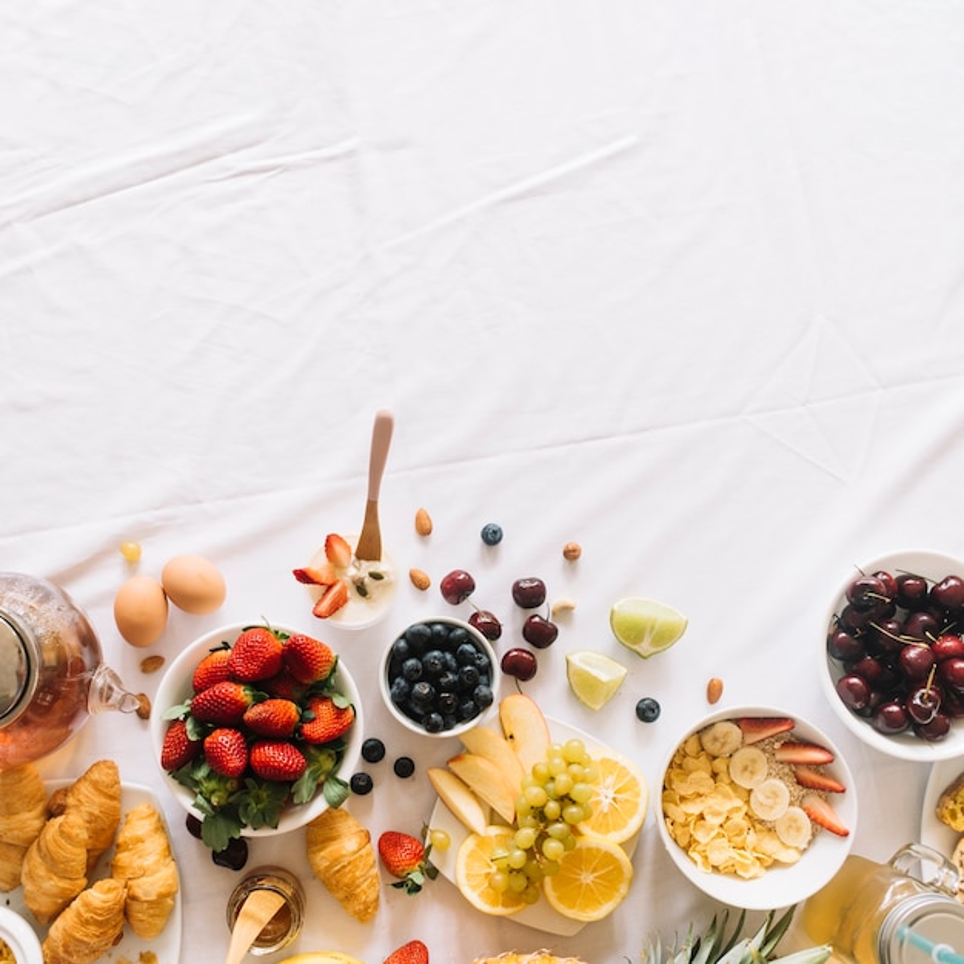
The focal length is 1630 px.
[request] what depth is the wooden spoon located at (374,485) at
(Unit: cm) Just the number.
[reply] 121
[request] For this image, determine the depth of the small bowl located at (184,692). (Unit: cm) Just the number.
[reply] 121
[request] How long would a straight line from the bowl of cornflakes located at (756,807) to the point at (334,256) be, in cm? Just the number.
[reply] 54
